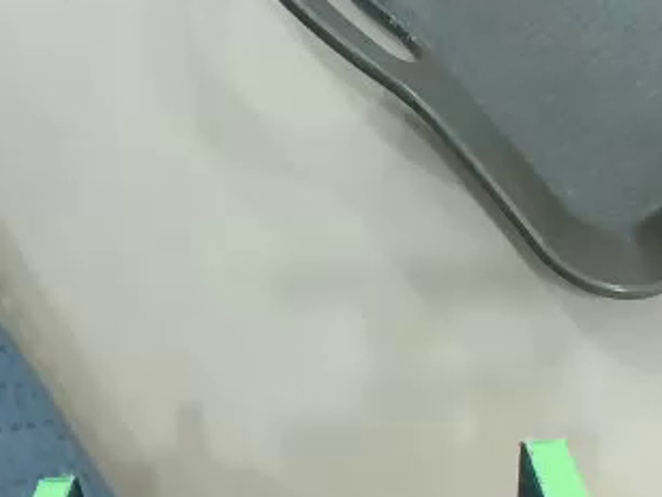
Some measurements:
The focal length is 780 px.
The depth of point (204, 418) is 0.249 meters.
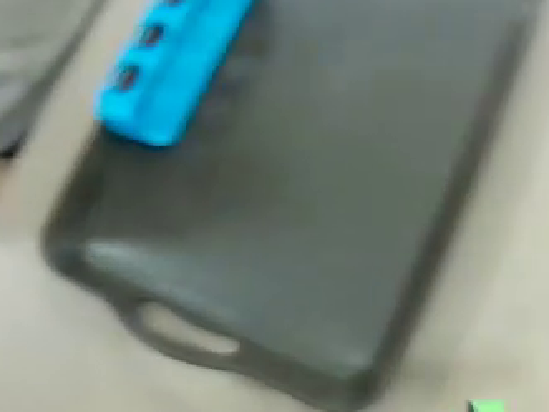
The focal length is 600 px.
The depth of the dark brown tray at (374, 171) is 0.410 meters.
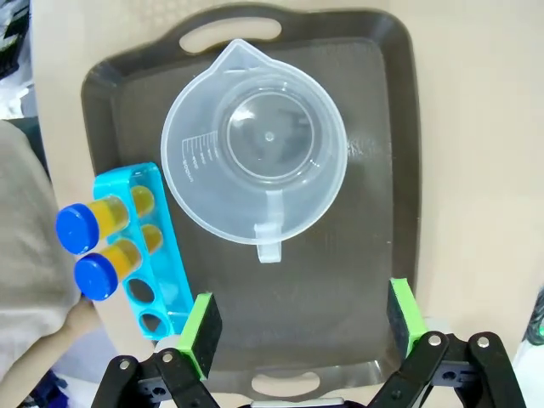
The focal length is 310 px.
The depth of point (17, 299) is 0.278 meters.
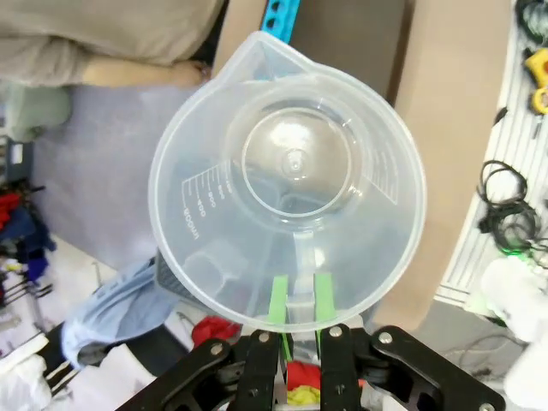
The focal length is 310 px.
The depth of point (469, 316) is 1.509 meters.
